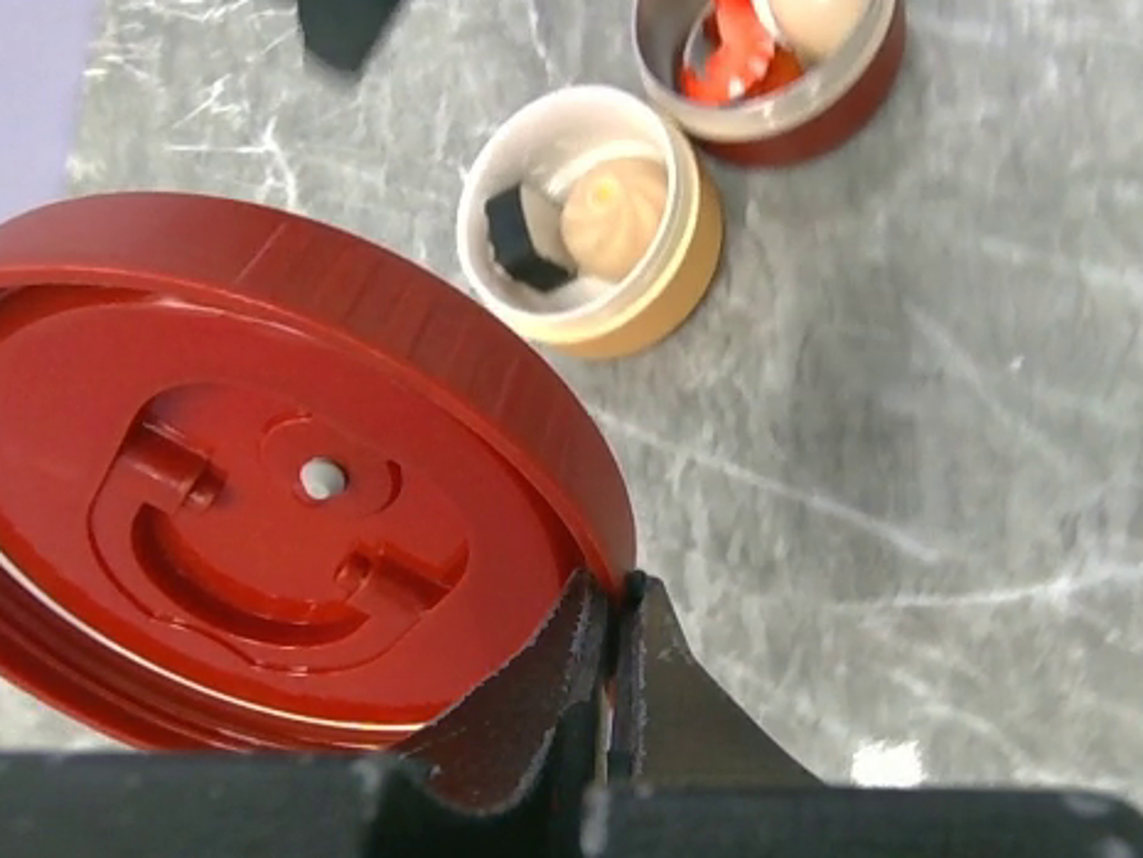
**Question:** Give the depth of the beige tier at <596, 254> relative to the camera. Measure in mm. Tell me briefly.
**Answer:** Depth: 425mm.

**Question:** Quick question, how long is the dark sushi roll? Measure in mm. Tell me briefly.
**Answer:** Roughly 48mm.

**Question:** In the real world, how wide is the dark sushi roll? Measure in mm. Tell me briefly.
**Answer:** 32mm, roughly.

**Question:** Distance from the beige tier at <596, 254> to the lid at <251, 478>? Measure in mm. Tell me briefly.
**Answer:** About 298mm.

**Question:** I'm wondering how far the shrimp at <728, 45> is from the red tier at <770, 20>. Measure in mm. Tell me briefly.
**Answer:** I get 21mm.

